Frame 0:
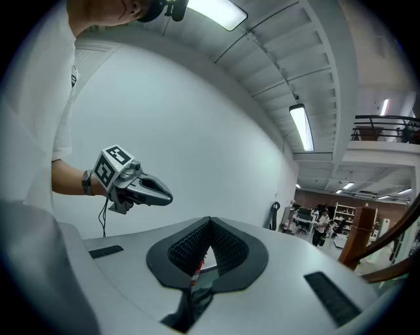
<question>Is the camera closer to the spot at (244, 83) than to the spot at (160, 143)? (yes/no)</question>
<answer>No</answer>
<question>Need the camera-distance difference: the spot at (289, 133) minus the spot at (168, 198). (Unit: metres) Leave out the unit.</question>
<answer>1.50</answer>
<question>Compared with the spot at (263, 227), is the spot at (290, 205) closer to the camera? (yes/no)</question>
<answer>No</answer>
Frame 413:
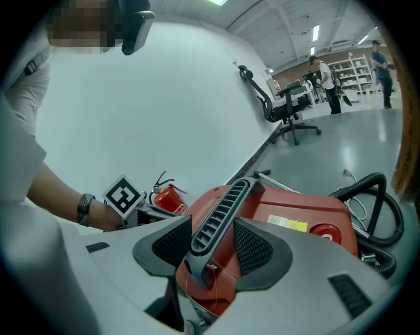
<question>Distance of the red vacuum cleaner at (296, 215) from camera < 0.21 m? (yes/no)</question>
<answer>Yes</answer>
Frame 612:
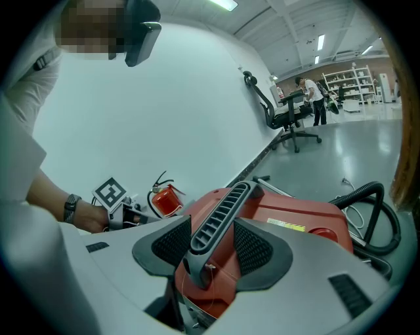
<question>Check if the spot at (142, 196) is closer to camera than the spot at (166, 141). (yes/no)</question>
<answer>Yes</answer>
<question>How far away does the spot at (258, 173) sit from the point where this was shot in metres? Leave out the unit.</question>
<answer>0.98</answer>
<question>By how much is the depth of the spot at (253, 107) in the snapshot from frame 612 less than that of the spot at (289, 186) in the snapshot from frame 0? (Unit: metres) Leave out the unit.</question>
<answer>1.11</answer>
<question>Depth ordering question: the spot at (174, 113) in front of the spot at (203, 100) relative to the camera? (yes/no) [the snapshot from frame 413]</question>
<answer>Yes</answer>
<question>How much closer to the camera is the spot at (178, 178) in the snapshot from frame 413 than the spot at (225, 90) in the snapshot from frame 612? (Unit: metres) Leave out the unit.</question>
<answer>0.24</answer>
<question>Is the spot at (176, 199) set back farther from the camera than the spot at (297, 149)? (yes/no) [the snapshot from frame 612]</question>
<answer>No</answer>
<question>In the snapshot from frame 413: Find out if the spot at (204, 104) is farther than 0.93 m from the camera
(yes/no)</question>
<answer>No</answer>
